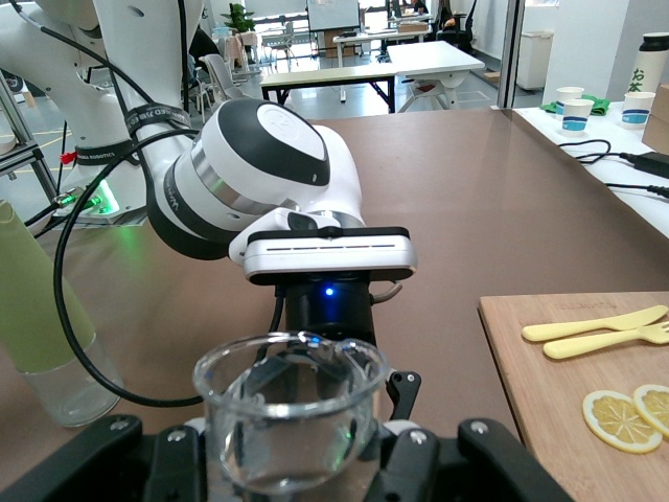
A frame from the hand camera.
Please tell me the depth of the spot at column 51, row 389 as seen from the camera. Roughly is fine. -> About 39 centimeters from the camera.
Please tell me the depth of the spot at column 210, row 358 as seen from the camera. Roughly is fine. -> About 13 centimeters from the camera.
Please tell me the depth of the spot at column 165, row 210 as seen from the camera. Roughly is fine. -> About 33 centimeters from the camera.
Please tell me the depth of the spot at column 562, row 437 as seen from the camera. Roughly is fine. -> About 35 centimeters from the camera.
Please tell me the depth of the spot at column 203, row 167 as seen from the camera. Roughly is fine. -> About 30 centimeters from the camera.
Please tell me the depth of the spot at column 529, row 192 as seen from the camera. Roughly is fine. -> About 80 centimeters from the camera.
